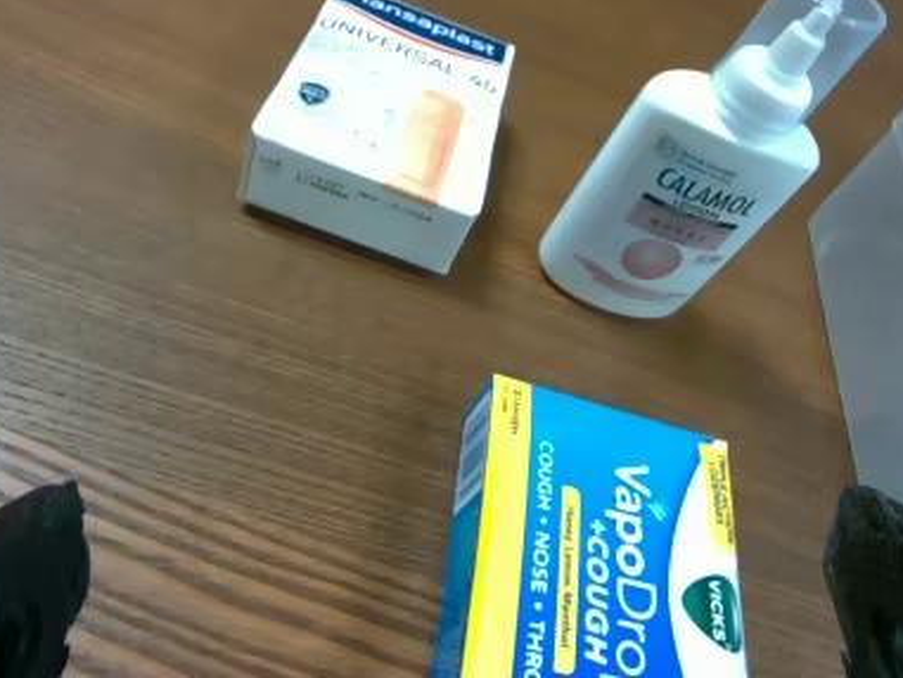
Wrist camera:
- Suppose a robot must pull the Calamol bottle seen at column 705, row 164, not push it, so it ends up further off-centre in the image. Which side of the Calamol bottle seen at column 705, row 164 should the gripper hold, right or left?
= right
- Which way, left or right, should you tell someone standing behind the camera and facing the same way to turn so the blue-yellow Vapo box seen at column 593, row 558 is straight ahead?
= right
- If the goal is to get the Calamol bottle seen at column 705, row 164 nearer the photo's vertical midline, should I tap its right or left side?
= right
